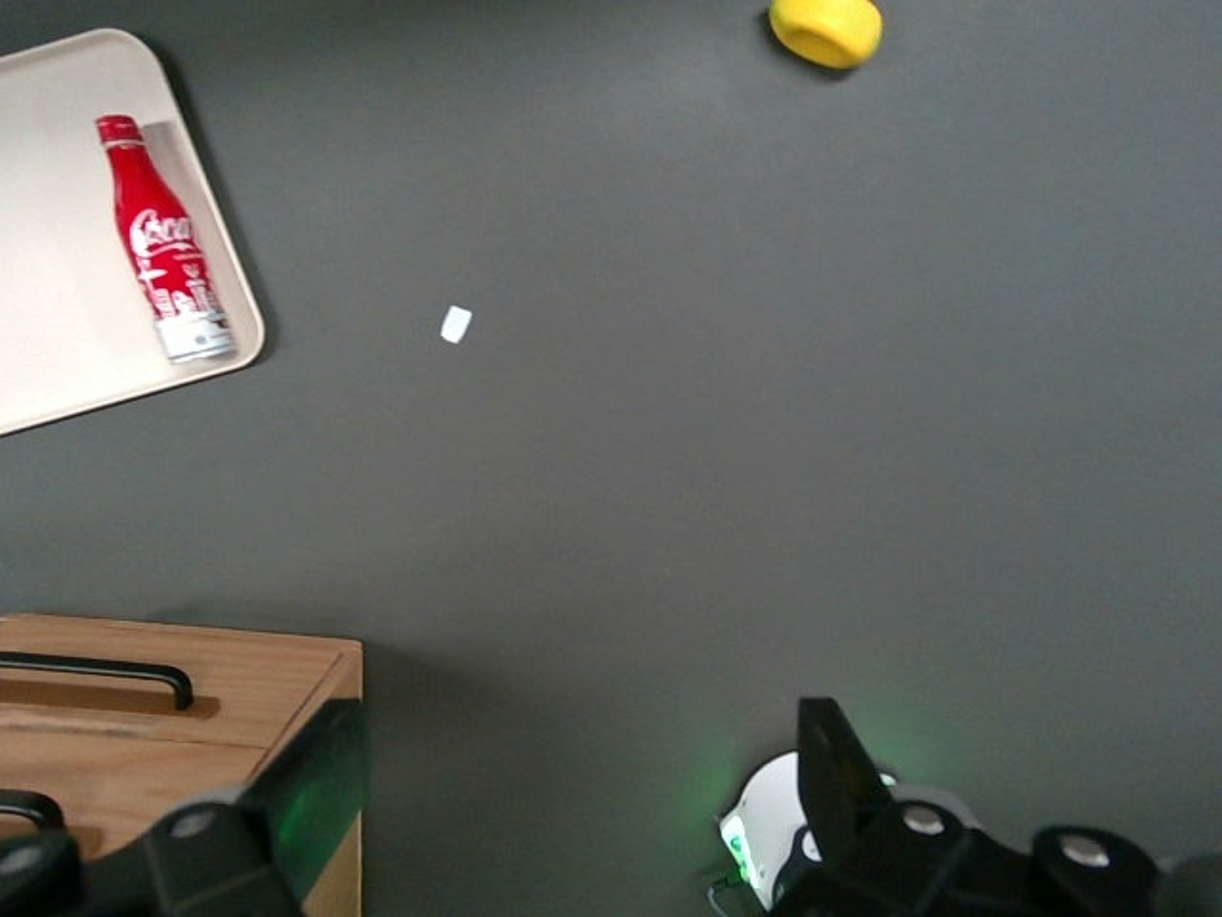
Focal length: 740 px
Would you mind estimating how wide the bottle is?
about 5.1cm
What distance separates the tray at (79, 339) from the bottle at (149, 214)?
about 13.9cm
